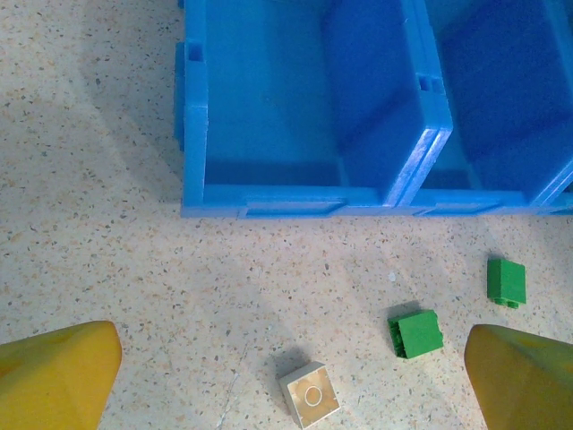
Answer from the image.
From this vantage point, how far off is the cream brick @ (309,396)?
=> 24.1 centimeters
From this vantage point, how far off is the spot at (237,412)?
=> 24.3 centimeters
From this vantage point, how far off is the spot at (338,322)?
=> 28.3 centimeters
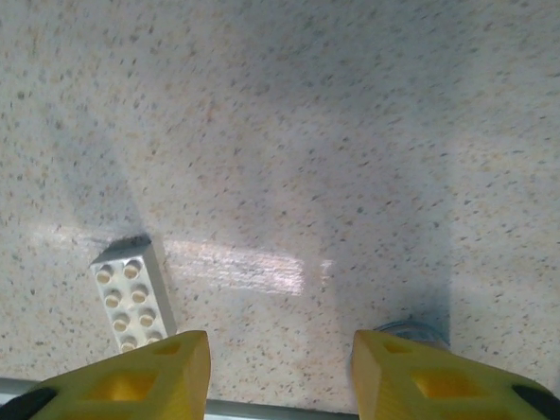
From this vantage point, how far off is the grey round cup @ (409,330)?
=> 24.2 centimeters
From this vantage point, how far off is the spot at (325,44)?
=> 20.2 centimeters
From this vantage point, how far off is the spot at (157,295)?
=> 22.0 centimeters
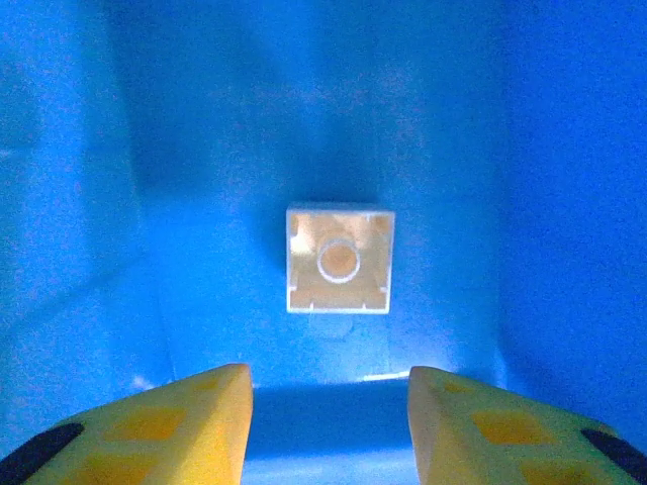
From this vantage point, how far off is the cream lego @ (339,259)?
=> 11.8 centimeters
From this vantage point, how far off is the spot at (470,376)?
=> 15.1 centimeters
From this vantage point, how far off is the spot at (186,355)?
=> 15.0 centimeters
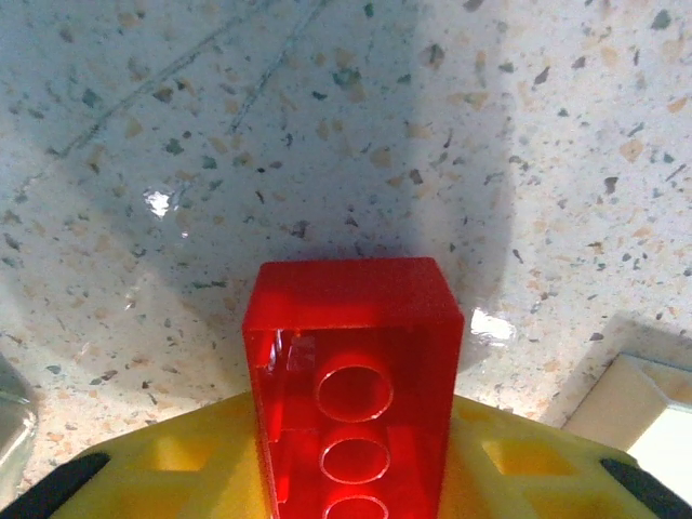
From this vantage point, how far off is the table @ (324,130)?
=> 7.0 centimeters
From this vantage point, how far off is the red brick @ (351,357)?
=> 7.1 centimeters
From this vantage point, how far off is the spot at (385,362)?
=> 7.2 centimeters
